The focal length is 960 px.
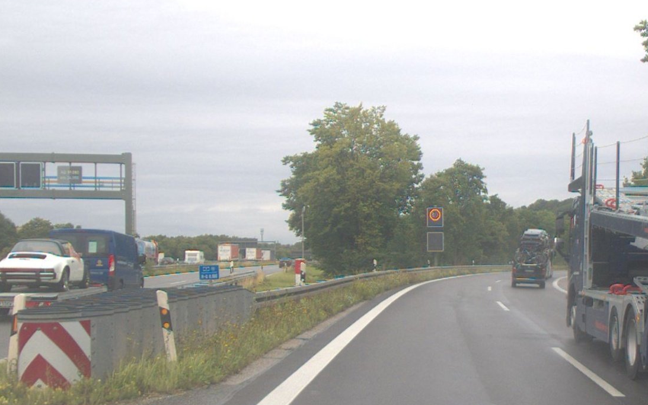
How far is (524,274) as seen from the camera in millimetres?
51406

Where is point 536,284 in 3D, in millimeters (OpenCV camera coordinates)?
(11744, 4342, 52168)

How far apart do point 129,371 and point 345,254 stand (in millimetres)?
41208

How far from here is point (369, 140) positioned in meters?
50.4

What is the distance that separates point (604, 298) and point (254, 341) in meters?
5.45

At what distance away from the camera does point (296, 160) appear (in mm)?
53073

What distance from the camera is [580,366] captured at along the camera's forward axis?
45.5ft

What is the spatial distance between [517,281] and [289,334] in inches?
1421

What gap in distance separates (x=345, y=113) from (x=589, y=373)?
41.1 metres

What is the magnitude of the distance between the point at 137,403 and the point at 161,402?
1.08 feet

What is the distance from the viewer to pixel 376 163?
54.7 m

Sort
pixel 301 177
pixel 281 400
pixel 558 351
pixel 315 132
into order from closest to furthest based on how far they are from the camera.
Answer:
pixel 281 400
pixel 558 351
pixel 315 132
pixel 301 177

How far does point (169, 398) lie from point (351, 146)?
42.7m

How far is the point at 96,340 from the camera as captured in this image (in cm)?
1021

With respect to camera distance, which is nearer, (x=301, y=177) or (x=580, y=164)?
(x=580, y=164)

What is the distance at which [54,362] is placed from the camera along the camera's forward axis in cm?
994

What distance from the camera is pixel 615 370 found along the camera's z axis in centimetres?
1347

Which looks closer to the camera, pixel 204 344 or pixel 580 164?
pixel 204 344

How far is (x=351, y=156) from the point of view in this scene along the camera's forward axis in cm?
5565

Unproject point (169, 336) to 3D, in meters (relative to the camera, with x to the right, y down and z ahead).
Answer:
(-1.85, 1.54, 11.71)

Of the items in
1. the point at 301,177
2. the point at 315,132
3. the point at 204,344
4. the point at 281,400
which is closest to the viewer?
the point at 281,400

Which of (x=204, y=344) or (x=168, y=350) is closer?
(x=168, y=350)

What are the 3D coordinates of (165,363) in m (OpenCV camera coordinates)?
(-1.79, 1.74, 11.08)
